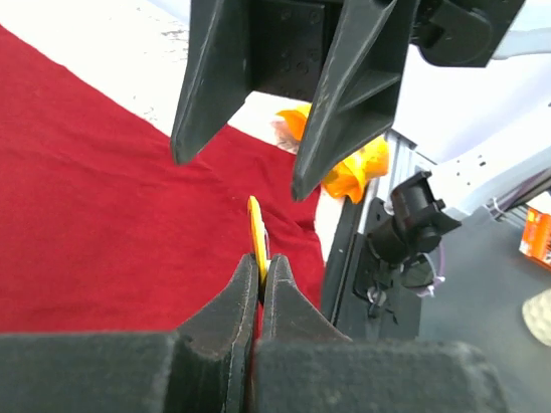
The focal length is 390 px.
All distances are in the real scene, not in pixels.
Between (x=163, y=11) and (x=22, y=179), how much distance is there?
0.44 meters

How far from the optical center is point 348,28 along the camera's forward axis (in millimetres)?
148

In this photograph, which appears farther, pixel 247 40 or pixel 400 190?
pixel 400 190

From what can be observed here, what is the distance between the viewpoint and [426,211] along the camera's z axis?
487 mm

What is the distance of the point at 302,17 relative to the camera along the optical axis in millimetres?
187

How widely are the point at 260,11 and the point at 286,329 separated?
0.17 metres

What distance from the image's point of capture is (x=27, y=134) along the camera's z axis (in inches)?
18.35

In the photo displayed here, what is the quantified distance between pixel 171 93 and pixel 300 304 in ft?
1.89

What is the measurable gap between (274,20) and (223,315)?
156mm

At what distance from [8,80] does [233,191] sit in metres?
0.31

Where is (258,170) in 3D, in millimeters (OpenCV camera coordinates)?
(-24, -53, 587)

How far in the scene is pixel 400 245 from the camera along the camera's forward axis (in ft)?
1.79

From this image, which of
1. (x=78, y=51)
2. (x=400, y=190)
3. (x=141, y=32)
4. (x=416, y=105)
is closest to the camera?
(x=400, y=190)

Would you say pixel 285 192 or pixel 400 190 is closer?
pixel 400 190

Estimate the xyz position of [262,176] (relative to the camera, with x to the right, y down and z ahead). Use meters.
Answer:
(-0.018, -0.044, 0.581)

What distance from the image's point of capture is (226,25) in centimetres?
17.4

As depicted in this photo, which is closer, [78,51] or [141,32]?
[78,51]

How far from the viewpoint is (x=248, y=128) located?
0.64 meters

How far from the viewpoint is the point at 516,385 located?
1.843ft

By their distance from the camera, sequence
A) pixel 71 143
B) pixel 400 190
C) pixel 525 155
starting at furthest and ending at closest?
pixel 400 190, pixel 71 143, pixel 525 155

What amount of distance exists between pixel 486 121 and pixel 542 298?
1.085 ft

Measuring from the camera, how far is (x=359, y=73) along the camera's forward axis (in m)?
0.17

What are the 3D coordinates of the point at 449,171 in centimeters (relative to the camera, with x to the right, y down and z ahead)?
(21.5, -4.3, 47.9)
